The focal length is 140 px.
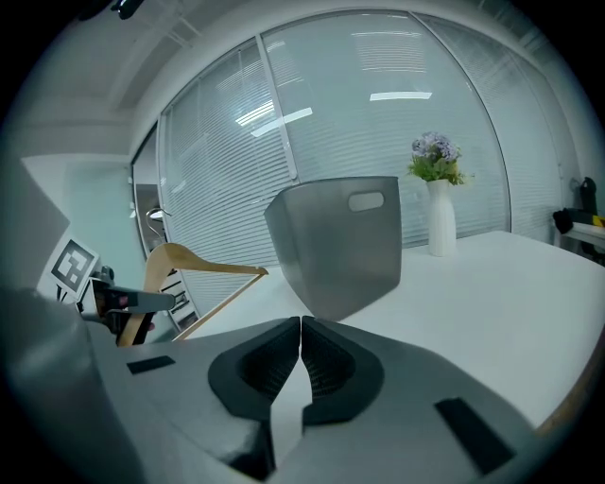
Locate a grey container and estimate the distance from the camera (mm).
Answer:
[340, 250], 207 mm

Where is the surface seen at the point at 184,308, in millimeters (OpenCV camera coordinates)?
(-1796, 983, 1713)

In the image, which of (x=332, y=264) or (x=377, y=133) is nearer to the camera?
(x=332, y=264)

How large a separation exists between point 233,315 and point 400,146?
0.814 m

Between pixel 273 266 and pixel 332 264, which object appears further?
pixel 273 266

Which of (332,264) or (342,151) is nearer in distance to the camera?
(332,264)

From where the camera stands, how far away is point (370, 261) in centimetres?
23.1

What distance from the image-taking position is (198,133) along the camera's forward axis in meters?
0.657

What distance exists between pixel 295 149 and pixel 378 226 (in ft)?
1.682

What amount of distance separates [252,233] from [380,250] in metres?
0.590

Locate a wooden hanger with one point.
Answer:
[206, 267]

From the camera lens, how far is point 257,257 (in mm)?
701

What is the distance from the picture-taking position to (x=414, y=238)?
1.629 ft

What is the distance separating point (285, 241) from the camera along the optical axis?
0.272 metres

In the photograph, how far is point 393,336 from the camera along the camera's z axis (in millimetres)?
171

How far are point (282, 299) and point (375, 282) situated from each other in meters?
0.241

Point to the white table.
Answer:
[483,293]

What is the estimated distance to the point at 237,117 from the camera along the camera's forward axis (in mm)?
575

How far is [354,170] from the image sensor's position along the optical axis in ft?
1.652

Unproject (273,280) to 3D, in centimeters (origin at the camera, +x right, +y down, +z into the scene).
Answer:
(-10.5, 13.2, 51.5)
